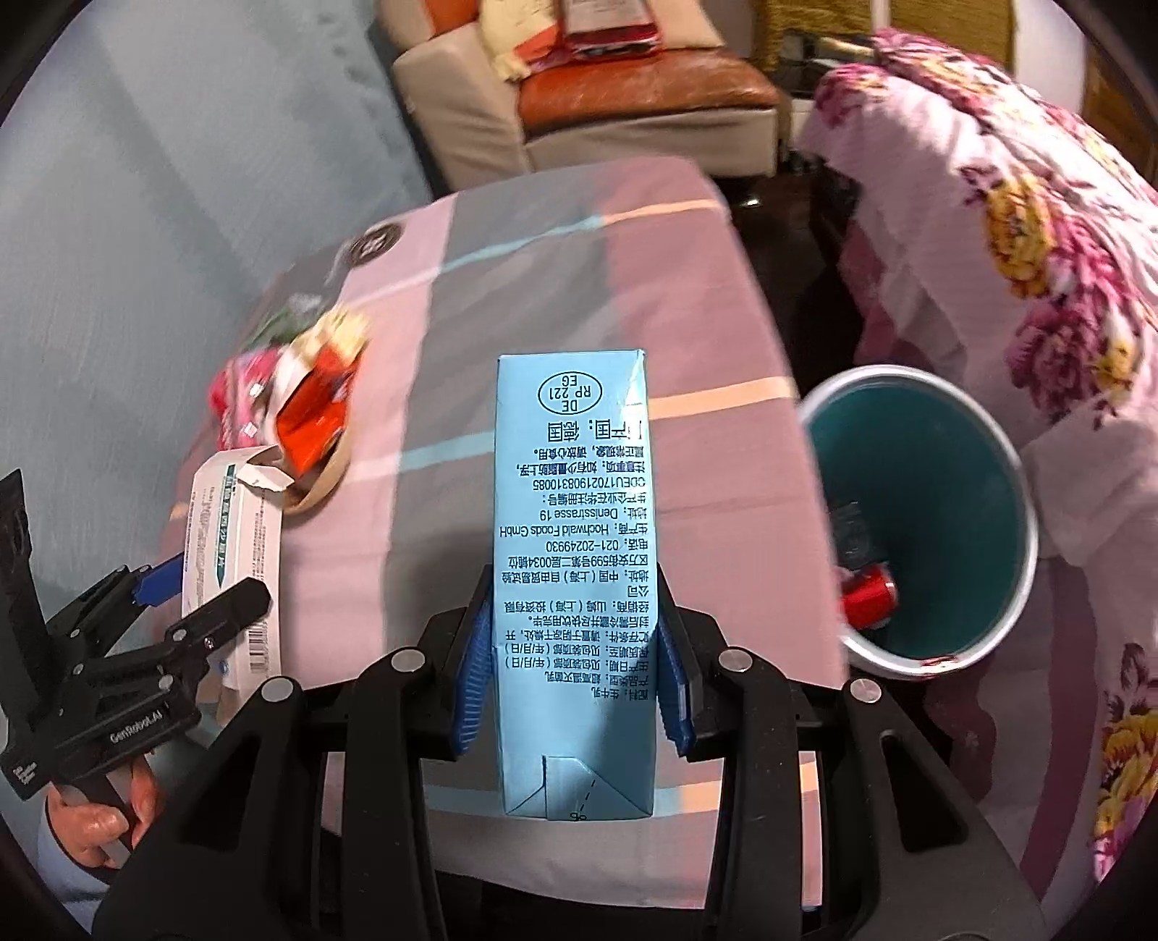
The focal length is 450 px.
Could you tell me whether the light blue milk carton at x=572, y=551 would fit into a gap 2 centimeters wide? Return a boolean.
False
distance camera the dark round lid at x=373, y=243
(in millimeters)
450 millimeters.
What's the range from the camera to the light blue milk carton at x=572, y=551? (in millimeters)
99 millimeters.
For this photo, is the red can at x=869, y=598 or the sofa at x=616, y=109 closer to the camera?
The red can.
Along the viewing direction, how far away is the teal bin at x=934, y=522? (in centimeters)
32.6 centimeters.
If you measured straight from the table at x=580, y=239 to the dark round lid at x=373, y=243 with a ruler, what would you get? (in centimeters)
28.0 centimeters.
